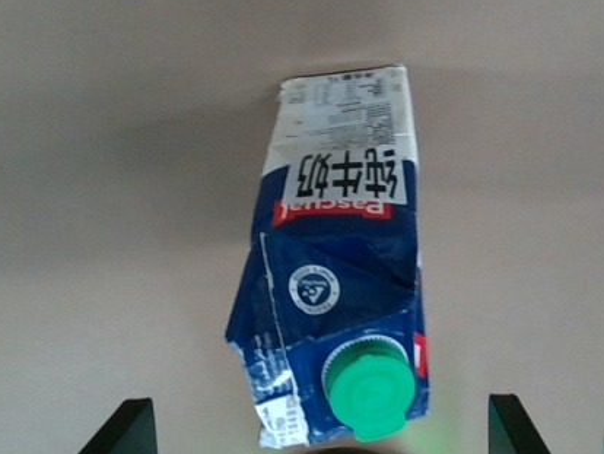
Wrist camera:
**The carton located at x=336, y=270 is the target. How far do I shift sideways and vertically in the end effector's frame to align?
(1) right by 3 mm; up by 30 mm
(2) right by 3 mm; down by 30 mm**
1

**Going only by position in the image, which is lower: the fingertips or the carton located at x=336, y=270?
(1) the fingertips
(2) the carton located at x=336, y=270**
1

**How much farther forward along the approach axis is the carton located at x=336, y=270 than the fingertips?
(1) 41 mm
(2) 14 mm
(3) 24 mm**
1

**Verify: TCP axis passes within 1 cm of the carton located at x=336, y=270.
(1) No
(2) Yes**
1

